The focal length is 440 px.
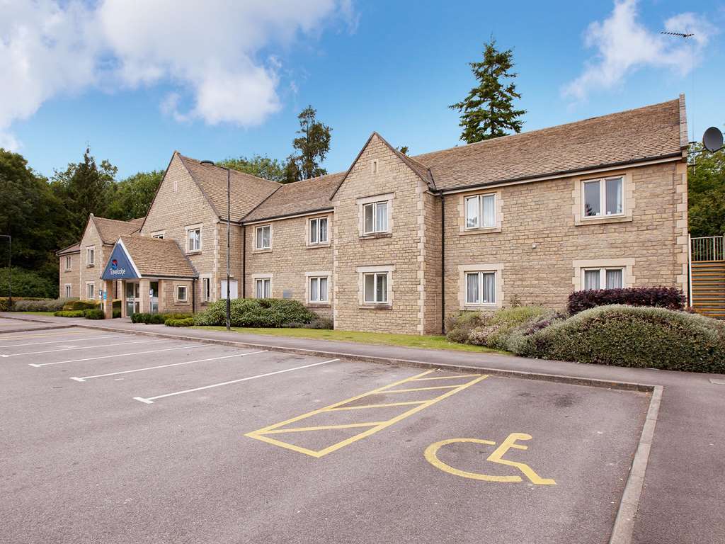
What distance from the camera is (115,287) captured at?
33.7 meters

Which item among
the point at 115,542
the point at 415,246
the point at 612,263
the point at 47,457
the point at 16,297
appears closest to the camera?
the point at 115,542

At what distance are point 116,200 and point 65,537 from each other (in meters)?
72.6

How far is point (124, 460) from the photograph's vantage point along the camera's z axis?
5.33 meters

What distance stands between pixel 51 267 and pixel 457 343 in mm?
58643

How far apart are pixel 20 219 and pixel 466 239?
58.1m

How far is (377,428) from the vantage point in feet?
21.6

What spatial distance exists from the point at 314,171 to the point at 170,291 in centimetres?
3211

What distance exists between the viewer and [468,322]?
16.9 m

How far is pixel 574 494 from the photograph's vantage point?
448 cm

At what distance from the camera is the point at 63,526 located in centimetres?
381

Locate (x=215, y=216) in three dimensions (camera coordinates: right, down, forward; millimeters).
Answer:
(-9693, -3667, 28922)

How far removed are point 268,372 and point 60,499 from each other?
6.78 m

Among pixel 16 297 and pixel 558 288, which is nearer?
pixel 558 288

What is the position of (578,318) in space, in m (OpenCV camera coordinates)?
(6.18, 1.33, 12.53)

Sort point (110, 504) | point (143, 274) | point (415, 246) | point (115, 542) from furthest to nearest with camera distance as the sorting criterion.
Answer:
point (143, 274) > point (415, 246) > point (110, 504) > point (115, 542)

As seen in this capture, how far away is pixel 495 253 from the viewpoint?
62.5 feet

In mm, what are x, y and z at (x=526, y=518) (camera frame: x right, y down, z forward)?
(1486, 2237, 3975)

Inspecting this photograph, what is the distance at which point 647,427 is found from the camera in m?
6.45

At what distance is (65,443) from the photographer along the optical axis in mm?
5965

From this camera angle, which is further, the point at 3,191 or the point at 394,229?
the point at 3,191

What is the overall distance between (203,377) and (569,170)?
49.8ft

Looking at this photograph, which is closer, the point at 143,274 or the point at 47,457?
the point at 47,457
